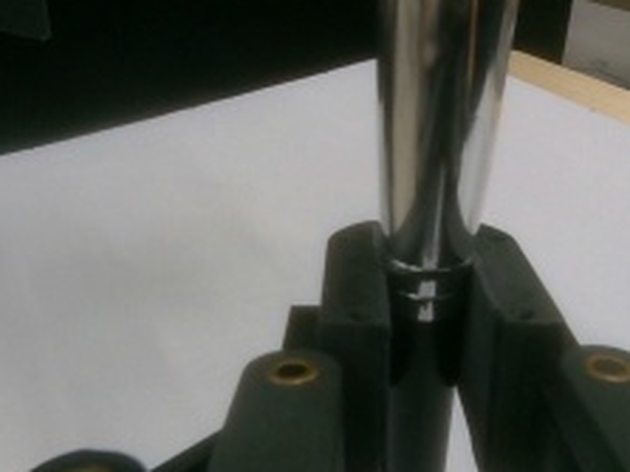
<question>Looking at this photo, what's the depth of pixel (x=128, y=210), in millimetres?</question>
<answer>376 millimetres</answer>
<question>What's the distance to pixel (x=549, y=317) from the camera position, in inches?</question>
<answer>2.7 inches</answer>
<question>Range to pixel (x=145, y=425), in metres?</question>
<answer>0.244 metres</answer>
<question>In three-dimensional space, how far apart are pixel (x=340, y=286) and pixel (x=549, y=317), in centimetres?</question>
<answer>2.6 centimetres</answer>
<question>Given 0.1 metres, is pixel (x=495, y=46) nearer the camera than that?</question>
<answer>yes</answer>
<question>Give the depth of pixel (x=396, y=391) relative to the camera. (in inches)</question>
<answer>3.5 inches</answer>
